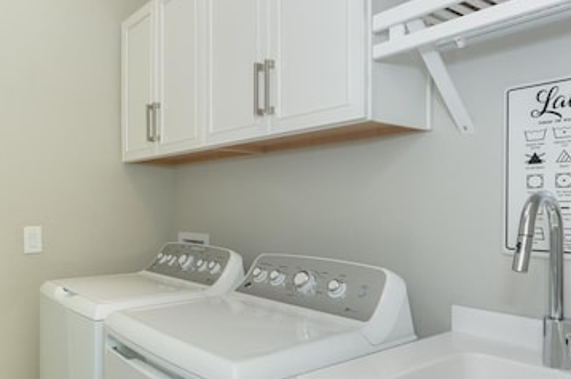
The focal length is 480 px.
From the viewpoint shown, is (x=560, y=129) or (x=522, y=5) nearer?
(x=522, y=5)

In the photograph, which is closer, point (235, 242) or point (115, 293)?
point (115, 293)

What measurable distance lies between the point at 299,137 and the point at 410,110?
376mm

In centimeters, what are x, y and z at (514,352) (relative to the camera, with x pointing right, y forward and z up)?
(56, 129, -41)

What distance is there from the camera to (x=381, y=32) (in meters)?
1.36

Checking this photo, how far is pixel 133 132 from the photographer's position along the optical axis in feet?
7.52

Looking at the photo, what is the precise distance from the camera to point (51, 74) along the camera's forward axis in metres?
2.21

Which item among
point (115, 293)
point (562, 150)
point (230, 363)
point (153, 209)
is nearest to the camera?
point (230, 363)

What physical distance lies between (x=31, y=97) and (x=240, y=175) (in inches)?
42.3

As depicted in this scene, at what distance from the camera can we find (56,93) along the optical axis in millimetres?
2221

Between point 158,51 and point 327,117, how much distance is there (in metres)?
1.05

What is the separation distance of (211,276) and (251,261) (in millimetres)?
301

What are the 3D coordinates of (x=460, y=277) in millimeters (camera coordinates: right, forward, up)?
(495, 1491, -263)

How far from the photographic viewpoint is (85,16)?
234 centimetres

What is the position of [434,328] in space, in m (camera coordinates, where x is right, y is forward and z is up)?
(0.44, 1.54, -0.43)

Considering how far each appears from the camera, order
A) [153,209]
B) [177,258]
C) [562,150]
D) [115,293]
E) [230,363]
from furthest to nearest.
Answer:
[153,209], [177,258], [115,293], [562,150], [230,363]

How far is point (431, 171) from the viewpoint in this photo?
5.13 ft

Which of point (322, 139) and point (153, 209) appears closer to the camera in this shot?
point (322, 139)

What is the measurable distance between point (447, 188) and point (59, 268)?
5.75 ft

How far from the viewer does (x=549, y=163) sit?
133 cm

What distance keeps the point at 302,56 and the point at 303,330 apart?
798 mm

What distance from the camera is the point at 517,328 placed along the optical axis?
1362mm

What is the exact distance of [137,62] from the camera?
7.39ft
